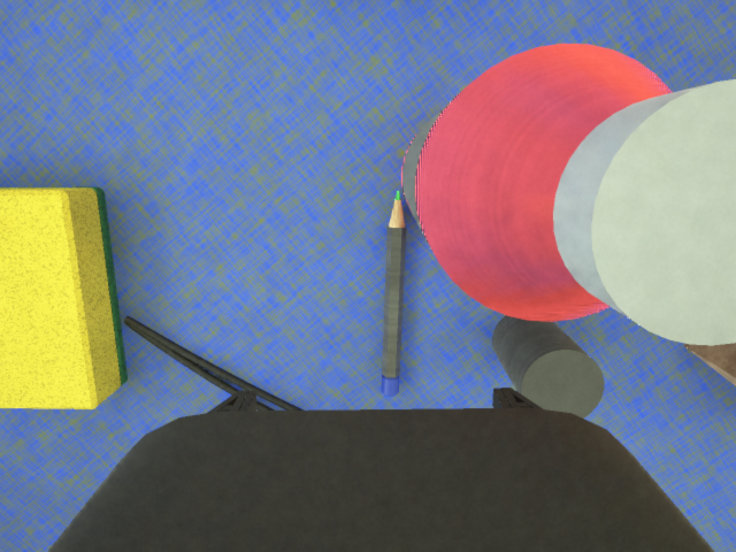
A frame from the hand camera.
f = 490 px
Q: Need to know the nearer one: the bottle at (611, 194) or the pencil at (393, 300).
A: the bottle
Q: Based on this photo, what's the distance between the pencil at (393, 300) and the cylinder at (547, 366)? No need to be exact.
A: 3 inches
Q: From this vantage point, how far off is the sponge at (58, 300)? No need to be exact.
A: 9 inches
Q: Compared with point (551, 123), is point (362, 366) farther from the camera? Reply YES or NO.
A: YES
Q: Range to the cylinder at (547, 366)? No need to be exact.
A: 8 inches
